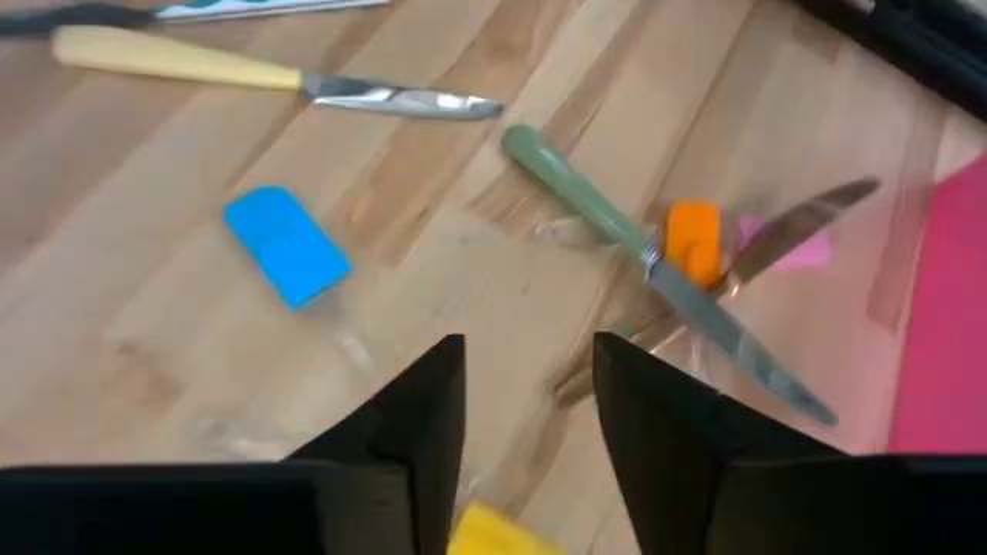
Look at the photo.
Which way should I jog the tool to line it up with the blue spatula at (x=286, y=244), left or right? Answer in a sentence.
In the photo, the blue spatula at (x=286, y=244) is found to the left of the gripper.

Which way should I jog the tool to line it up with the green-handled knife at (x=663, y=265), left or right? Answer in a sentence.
In the photo, the green-handled knife at (x=663, y=265) is found to the right of the gripper.

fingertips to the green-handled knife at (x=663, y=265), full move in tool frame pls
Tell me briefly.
It's 7.8 cm right, 3.0 cm down and 14.6 cm forward.

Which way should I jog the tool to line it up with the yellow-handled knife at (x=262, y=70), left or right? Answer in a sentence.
In the photo, the yellow-handled knife at (x=262, y=70) is found to the left of the gripper.

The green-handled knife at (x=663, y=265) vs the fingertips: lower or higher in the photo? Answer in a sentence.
The green-handled knife at (x=663, y=265) is higher in the photo.

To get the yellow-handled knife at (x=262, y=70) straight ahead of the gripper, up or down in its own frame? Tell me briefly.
You'd move up.

